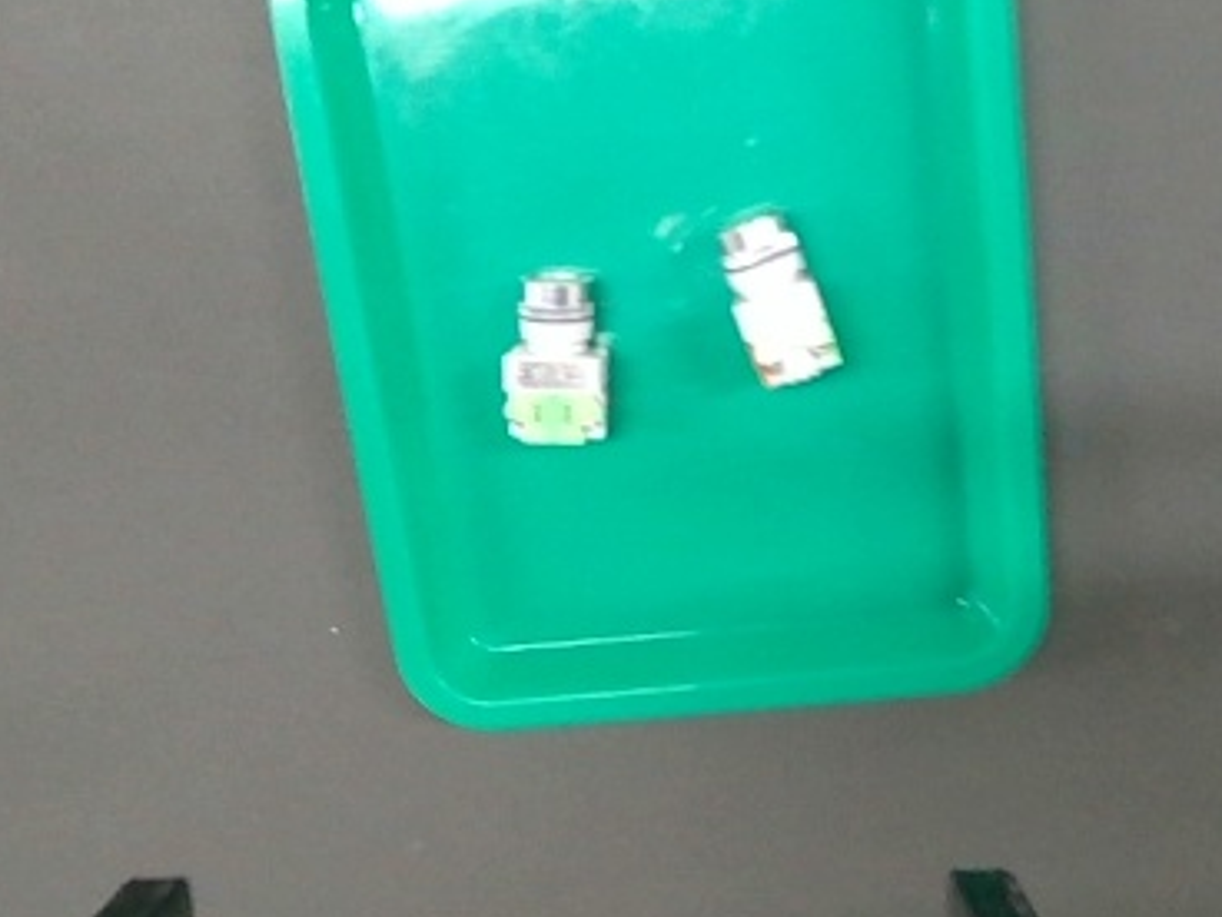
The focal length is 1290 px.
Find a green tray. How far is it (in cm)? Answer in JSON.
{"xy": [669, 656], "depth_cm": 54.1}
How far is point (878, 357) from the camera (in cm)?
51.2
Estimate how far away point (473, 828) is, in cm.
58.6
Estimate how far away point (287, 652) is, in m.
0.570
